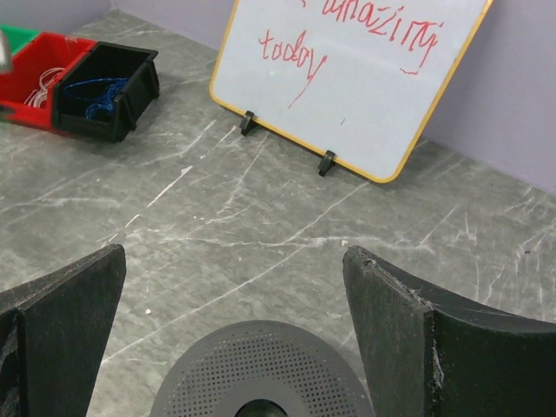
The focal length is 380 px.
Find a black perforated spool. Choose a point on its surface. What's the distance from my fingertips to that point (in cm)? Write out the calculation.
Where the fingertips would meet: at (233, 254), depth ≈ 14.9 cm
Black perforated spool: at (261, 360), depth ≈ 35.7 cm
Forward = object depth - fingertip depth = 35.7 - 14.9 = 20.8 cm
Right of the fingertips ≈ 1.8 cm
Down from the fingertips ≈ 12.7 cm
Total distance = √(forward² + right² + down²) = √(20.8² + 1.8² + 12.7²) = 24.4 cm
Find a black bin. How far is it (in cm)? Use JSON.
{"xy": [115, 67], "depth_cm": 69.5}
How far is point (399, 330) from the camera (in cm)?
9.4
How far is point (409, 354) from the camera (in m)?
0.088
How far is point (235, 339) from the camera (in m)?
0.368
